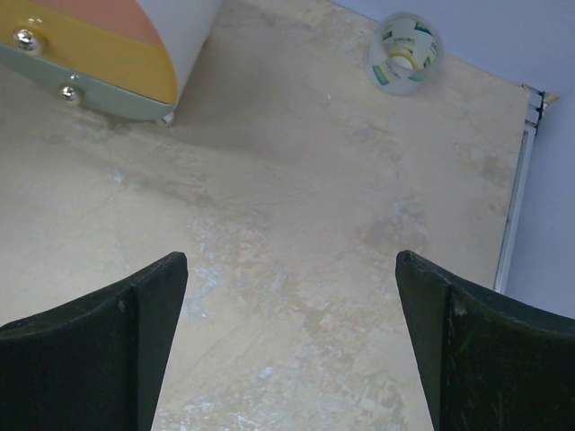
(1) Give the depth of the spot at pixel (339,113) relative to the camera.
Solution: It's about 18.5 inches away.
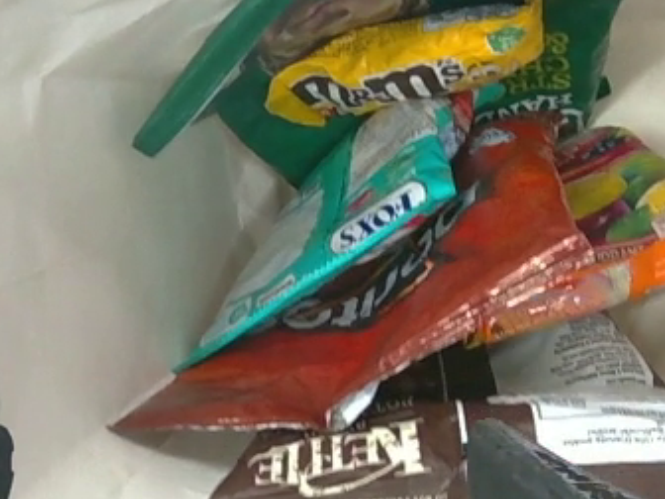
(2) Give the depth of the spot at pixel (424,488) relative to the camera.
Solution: It's about 8.7 inches away.
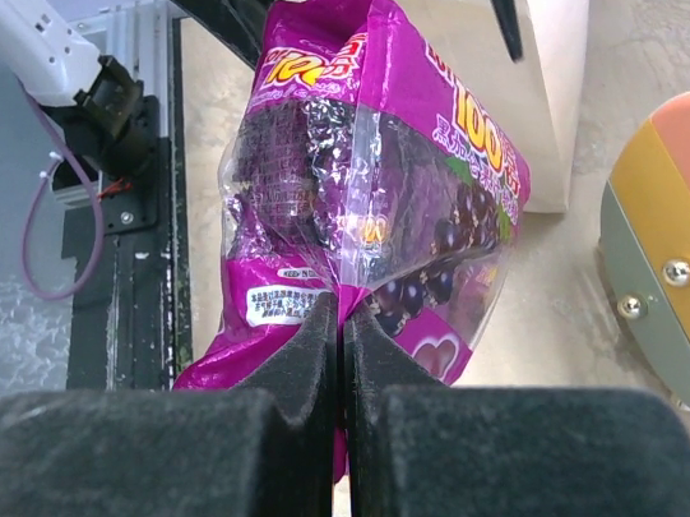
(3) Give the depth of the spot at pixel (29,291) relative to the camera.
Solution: It's about 22.0 inches away.
